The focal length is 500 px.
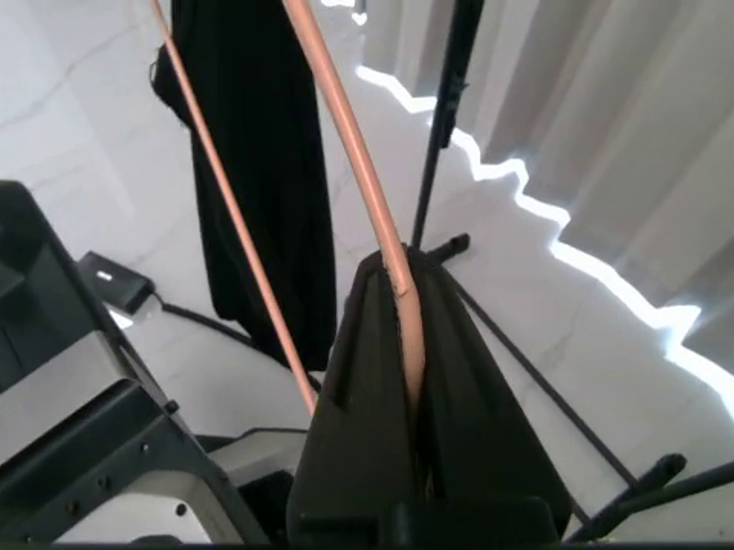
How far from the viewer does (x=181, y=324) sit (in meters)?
1.214

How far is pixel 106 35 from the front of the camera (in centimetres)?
182.5

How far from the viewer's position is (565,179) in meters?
1.343

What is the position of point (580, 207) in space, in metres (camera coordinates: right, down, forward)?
(0.553, -0.177, 1.292)

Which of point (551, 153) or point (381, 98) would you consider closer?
point (551, 153)

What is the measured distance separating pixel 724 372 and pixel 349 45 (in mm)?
1588

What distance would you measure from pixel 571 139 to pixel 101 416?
1248mm

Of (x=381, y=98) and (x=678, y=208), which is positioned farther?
(x=381, y=98)

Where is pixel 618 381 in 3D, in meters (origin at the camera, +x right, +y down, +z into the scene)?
(0.603, 0.255, 1.193)

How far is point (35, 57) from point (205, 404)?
1.534 meters

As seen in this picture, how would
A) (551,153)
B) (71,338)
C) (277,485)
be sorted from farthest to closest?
(551,153) → (277,485) → (71,338)

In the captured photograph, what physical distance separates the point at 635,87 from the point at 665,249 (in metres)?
0.377

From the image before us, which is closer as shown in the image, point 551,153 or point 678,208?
point 678,208

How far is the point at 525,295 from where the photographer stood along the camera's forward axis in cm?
131.6

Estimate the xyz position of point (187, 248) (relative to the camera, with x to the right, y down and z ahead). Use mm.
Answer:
(-492, -73, 1340)

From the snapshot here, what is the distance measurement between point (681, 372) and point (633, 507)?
1.379 feet

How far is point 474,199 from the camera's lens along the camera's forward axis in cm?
148.3

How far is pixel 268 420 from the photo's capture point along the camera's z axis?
1.101 meters

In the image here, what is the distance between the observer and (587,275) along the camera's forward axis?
134.7cm

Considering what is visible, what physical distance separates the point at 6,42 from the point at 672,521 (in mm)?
2566

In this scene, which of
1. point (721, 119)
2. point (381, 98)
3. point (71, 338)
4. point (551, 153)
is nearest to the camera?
point (71, 338)

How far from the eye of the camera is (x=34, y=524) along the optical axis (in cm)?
32.9

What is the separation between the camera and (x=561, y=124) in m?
1.266
